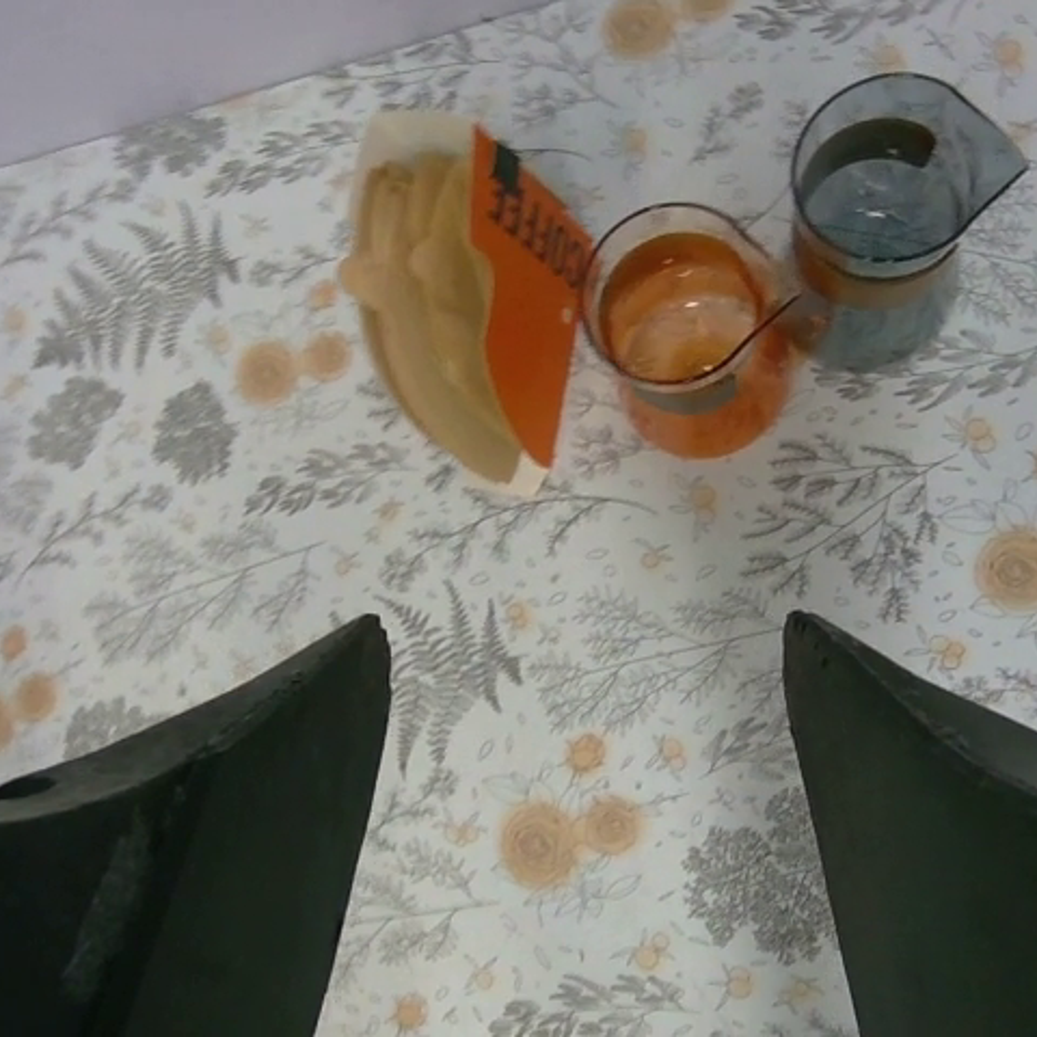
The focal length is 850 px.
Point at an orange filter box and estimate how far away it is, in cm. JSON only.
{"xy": [461, 271], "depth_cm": 38.1}
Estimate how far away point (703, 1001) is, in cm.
42.2
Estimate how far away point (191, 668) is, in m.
0.500
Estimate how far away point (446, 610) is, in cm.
46.8
